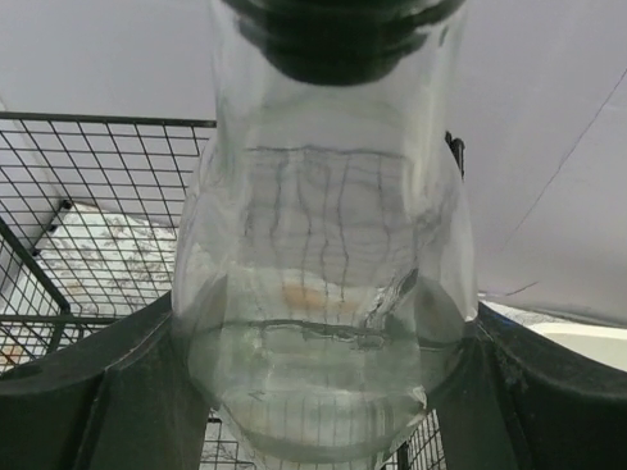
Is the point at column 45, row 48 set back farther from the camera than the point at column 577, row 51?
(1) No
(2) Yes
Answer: (2)
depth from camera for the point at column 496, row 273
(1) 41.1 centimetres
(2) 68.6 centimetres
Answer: (1)
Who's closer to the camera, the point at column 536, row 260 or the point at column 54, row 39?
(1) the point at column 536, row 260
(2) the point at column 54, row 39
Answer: (2)
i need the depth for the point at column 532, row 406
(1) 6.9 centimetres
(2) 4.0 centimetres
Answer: (1)
